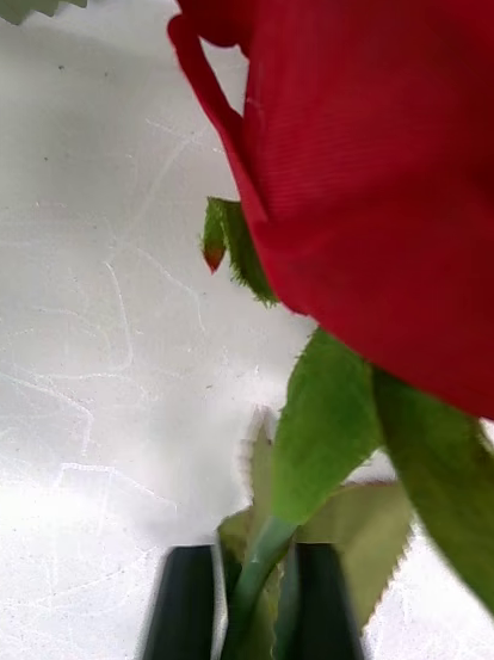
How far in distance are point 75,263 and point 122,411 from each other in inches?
1.29

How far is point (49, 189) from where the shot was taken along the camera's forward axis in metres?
0.092

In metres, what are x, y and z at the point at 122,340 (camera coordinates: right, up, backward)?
(-0.026, -0.002, -0.097)

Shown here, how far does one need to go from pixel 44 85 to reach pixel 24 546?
102 mm

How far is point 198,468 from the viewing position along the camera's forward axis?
0.102 meters

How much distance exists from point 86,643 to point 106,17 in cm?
14.0

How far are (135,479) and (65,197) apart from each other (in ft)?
0.203

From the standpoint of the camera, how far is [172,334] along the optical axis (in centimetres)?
9.6

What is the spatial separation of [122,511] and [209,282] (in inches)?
2.23

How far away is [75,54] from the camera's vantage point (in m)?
0.086

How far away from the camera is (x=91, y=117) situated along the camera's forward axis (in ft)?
0.289

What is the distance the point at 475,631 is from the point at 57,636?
0.100 metres

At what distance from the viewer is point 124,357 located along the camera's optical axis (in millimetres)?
98

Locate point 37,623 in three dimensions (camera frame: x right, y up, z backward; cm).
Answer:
(-5.2, -7.3, -11.6)

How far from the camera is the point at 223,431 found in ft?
0.328

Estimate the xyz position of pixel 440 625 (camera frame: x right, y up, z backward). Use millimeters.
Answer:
(44, -67, -106)

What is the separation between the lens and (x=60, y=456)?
105mm

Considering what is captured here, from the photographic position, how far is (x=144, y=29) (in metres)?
0.084
